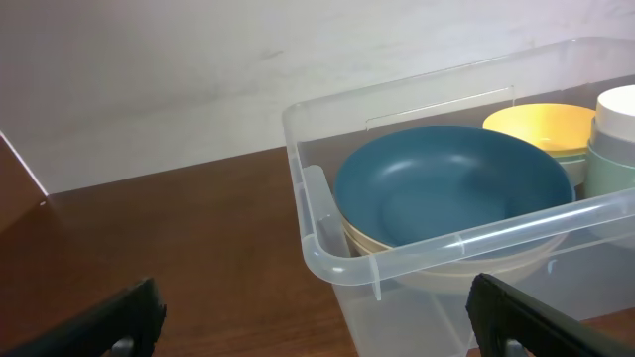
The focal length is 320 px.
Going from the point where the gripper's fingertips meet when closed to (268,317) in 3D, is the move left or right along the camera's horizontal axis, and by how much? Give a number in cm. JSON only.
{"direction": "left", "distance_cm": 4.6}

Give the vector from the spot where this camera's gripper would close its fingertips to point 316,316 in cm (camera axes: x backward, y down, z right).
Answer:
(-19.1, 8.9, -0.2)

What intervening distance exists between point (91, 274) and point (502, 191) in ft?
1.621

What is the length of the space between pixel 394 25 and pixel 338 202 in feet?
1.267

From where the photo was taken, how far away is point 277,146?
636 mm

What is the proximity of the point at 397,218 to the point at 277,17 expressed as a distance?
15.40 inches

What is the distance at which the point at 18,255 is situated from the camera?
1.570 ft

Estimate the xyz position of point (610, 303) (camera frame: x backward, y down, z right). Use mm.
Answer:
(-245, 96, 224)

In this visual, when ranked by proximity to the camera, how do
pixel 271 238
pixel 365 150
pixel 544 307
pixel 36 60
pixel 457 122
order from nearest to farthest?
pixel 544 307 < pixel 365 150 < pixel 271 238 < pixel 457 122 < pixel 36 60

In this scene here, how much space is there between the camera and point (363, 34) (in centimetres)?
54.4

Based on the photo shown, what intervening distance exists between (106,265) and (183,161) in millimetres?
272

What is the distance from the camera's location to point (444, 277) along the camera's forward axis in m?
0.231

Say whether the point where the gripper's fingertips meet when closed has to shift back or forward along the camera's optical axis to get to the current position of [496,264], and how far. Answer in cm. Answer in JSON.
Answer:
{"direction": "forward", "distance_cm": 12.6}

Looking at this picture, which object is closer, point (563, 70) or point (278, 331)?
point (278, 331)

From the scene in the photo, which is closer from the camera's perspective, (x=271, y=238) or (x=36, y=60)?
(x=271, y=238)

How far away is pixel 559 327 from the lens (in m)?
0.063

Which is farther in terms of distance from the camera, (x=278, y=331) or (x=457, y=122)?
(x=457, y=122)

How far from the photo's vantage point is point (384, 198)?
0.356m

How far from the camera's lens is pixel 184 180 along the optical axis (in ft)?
1.923

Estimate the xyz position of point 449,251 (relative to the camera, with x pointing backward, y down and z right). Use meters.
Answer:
(-0.153, 0.034, 0.062)

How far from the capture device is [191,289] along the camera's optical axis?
0.345 m

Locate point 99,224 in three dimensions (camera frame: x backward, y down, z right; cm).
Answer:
(-51.0, 7.2, -35.0)

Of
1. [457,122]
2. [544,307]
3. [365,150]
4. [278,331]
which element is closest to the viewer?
[544,307]

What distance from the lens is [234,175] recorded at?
0.565 meters

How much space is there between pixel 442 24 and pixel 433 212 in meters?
0.374

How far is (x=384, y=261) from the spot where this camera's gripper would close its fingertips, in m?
0.072

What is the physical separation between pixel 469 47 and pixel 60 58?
706 mm
